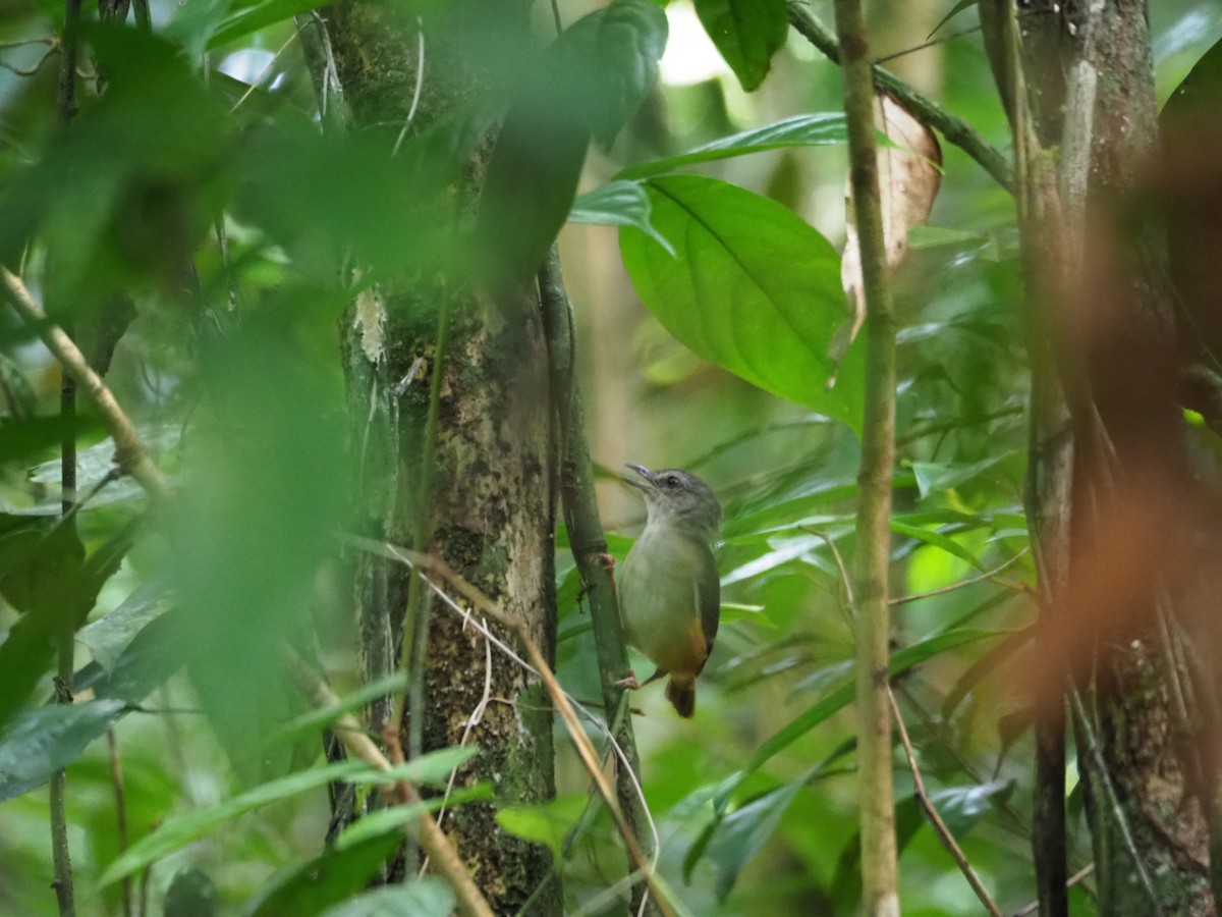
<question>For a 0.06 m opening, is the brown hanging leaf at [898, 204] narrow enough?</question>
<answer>yes</answer>
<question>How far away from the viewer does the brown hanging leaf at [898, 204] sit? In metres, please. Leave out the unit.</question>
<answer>0.880</answer>
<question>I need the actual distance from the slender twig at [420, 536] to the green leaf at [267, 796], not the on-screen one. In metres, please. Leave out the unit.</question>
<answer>0.151</answer>
